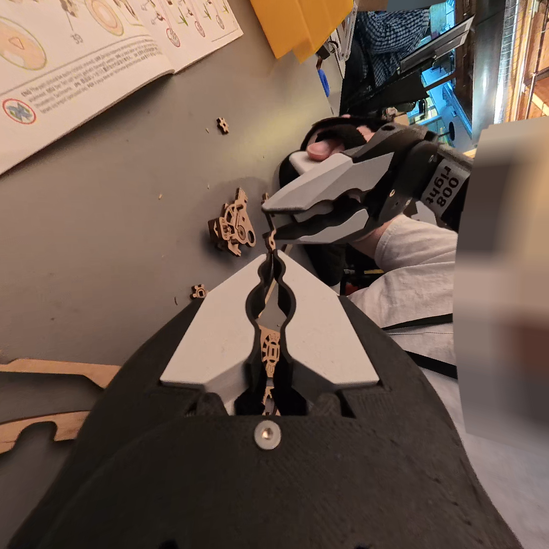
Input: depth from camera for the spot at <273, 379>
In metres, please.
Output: 0.181 metres
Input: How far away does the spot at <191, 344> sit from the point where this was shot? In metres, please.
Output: 0.076 metres
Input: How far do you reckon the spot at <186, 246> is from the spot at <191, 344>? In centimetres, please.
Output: 8.0 centimetres
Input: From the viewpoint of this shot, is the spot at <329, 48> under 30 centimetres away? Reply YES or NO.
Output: NO
